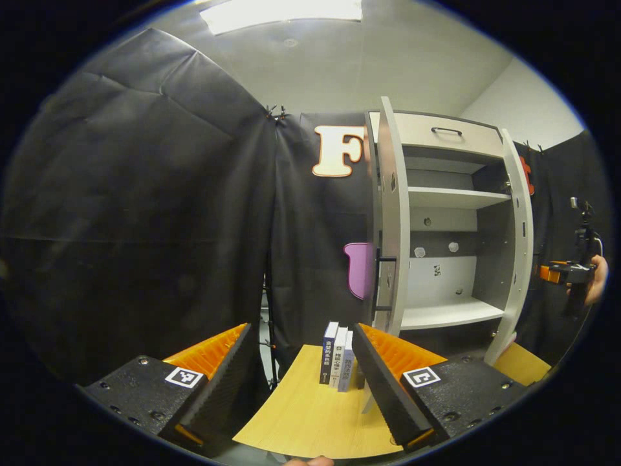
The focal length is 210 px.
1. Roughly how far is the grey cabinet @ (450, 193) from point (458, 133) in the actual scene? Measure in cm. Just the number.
24.4
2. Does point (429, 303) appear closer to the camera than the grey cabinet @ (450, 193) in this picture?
No
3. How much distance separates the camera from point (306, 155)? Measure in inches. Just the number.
36.1
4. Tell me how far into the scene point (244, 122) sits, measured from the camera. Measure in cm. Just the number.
65.2
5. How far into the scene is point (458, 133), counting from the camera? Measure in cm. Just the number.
46.3
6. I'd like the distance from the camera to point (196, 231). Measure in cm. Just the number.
46.1
